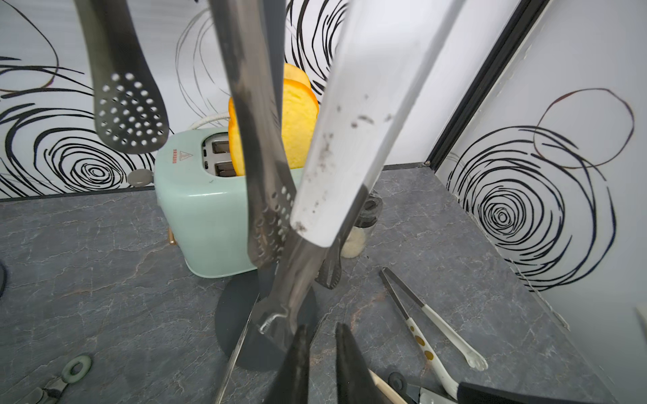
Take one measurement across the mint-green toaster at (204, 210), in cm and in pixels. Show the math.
Real size ≈ 18.5 cm
Edges: (189, 130), (218, 277)
Size in the image = √((218 − 189)² + (277 − 130)²) = 150 px
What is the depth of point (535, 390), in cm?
31.2
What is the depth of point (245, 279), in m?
0.34
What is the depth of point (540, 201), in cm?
43.3
